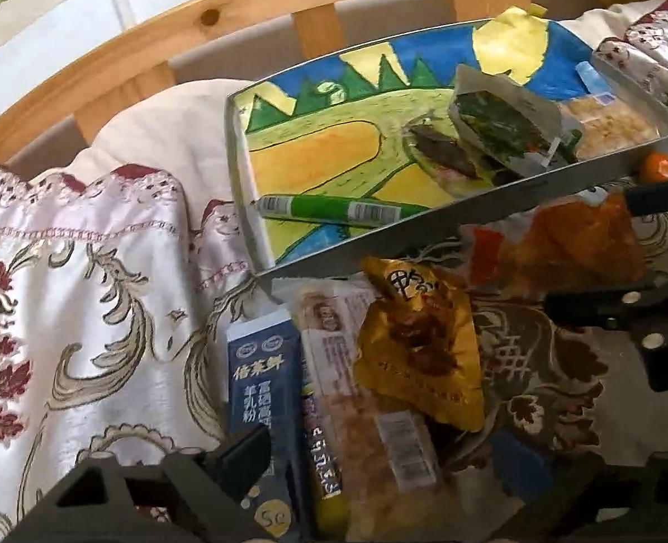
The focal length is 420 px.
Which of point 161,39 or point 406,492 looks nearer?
point 406,492

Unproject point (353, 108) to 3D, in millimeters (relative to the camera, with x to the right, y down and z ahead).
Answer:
(15, -157, 378)

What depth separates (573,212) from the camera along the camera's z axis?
0.609 feet

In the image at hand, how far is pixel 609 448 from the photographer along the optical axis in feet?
0.46

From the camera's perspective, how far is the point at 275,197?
303 millimetres

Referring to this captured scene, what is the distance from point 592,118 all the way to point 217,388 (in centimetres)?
33.8

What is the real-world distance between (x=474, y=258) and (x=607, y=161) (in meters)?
0.13

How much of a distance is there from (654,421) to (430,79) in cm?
36.0

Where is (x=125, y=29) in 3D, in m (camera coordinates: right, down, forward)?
(-0.256, -0.297, 0.392)

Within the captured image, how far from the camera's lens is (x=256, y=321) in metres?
0.24

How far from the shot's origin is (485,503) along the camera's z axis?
138 mm

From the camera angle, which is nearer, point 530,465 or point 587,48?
point 530,465

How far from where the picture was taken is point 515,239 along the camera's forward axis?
0.804 ft

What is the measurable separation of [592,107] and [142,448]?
0.40m

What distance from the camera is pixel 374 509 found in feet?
0.39

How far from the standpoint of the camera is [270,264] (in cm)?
28.7

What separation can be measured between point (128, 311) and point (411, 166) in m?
0.23

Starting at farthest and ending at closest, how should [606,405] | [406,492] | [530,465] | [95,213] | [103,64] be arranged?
[103,64] > [95,213] > [606,405] > [406,492] > [530,465]

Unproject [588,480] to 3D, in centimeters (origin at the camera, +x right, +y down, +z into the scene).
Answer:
(5.4, 4.4, 6.8)

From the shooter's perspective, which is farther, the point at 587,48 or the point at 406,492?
the point at 587,48

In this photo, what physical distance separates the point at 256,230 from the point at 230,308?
64mm

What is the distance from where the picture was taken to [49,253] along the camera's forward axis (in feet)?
0.89

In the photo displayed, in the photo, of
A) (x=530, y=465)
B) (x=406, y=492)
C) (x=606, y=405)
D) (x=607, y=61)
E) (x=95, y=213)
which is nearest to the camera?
(x=530, y=465)
